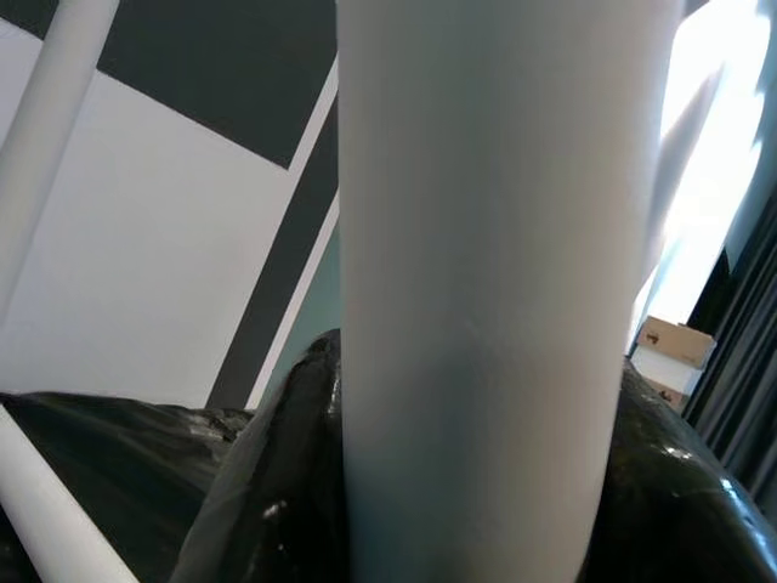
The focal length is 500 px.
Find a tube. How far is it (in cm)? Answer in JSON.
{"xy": [487, 304], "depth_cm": 5.3}
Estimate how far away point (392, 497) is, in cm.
5.8
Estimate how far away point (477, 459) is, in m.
0.054
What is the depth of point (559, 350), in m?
0.054
